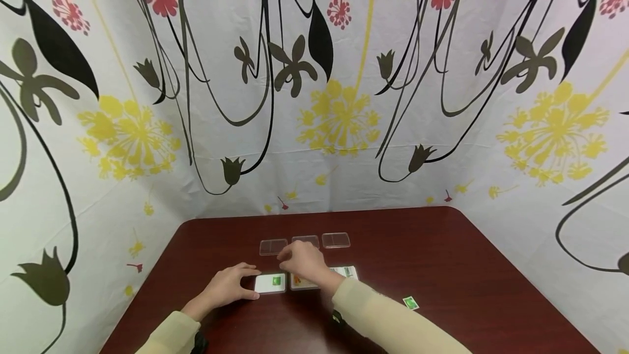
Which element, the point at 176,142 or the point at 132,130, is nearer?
the point at 132,130

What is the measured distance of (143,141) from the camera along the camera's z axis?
1.912 feet

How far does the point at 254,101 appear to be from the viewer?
603mm

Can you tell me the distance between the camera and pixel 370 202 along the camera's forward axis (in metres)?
0.854

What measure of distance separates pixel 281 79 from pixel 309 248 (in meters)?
0.462

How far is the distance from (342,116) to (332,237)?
41.2 centimetres

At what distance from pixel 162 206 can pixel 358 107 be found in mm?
658

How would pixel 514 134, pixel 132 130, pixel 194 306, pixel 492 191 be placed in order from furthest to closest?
pixel 492 191 → pixel 514 134 → pixel 132 130 → pixel 194 306

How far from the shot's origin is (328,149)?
0.720 meters

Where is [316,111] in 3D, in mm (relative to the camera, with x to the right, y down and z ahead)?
(20, -200, 651)

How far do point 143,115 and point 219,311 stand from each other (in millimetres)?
555

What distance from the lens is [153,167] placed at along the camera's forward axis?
2.085 feet

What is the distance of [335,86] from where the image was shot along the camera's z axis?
0.609m

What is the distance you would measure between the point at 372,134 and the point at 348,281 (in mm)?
449

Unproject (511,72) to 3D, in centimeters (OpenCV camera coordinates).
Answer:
(51.7, -29.4, 59.9)

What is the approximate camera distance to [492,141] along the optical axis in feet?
2.297

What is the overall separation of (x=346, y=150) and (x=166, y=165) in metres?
0.521

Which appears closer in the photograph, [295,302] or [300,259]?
[300,259]

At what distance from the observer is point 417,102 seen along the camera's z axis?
648 mm

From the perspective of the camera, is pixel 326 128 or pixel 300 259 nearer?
pixel 300 259

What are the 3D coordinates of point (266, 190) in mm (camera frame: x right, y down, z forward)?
(-144, 54, 787)

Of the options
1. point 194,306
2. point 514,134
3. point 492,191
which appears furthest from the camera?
point 492,191

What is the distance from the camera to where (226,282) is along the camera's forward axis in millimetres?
513
